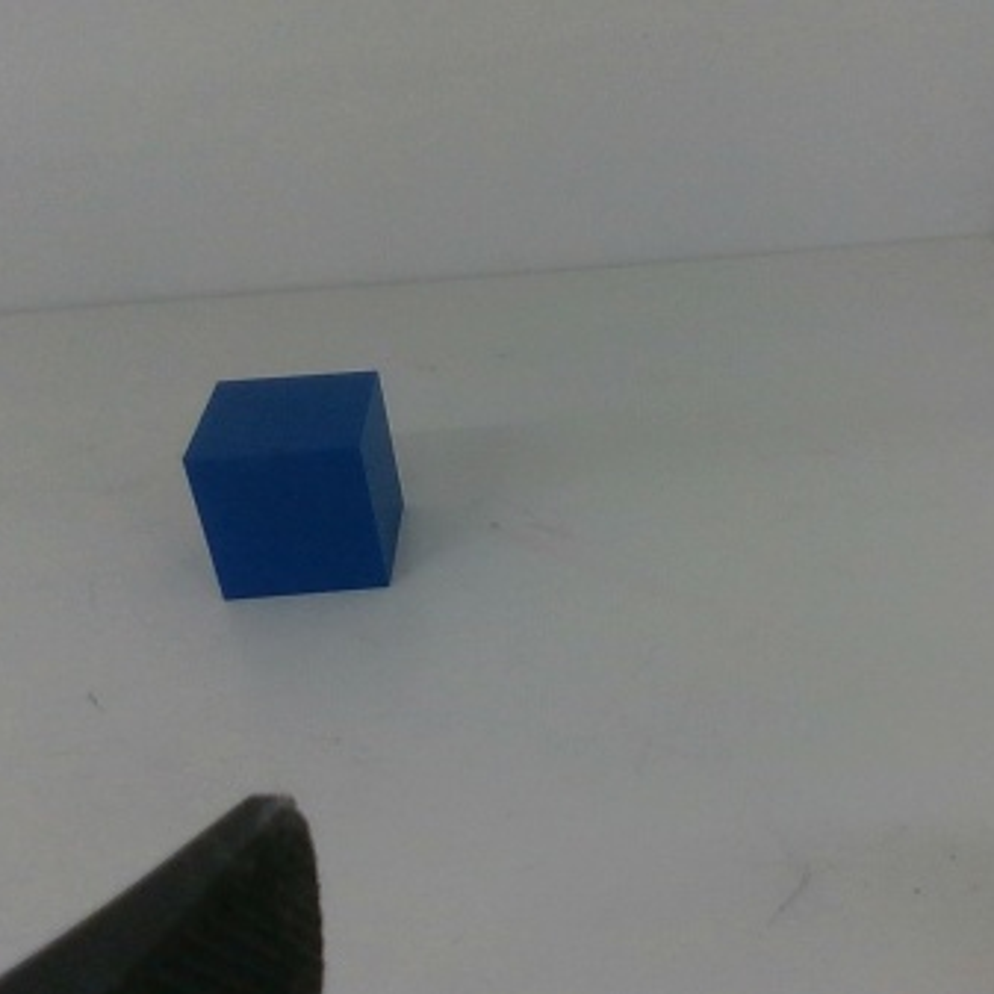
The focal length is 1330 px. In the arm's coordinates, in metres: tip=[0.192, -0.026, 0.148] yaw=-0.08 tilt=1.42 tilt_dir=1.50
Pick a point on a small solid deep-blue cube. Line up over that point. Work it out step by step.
Small solid deep-blue cube: at (287, 461)
Going straight down, the gripper lands: below the image
Offset right in the image ~ -0.115 m
Offset up in the image ~ 0.259 m
Image right, in the arm's axes = (cos(yaw), sin(yaw)) = (cos(-0.08), sin(-0.08)) = (0.997, -0.080)
Image up, in the arm's axes = (-sin(yaw), cos(yaw)) = (0.080, 0.997)
Move = offset right * image right + offset up * image up = -0.115 * (0.997, -0.080) + 0.259 * (0.080, 0.997) = (-0.094, 0.267) m
Target = tip + move = (0.192, -0.026) + (-0.094, 0.267) = (0.098, 0.241) m
Length of the move = sqrt((-0.094)**2 + 0.267**2) = 0.283 m
Lined up already (within 0.02 m)? 0.283 >= 0.02, so no
